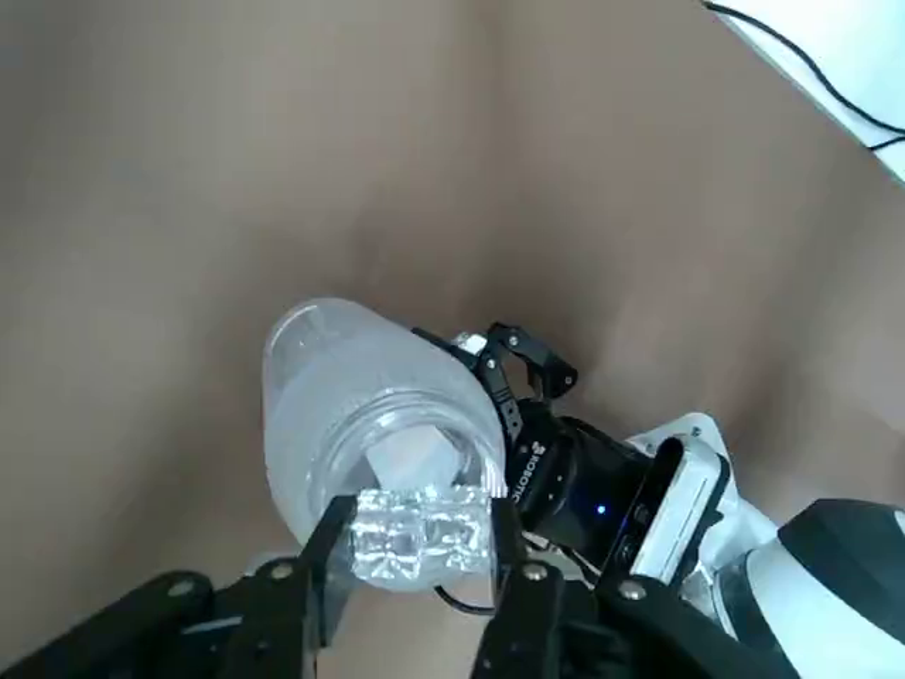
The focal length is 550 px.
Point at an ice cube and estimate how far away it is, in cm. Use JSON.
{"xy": [423, 526], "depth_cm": 14.5}
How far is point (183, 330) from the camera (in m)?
0.35
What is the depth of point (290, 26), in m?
0.35
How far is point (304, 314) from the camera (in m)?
0.34
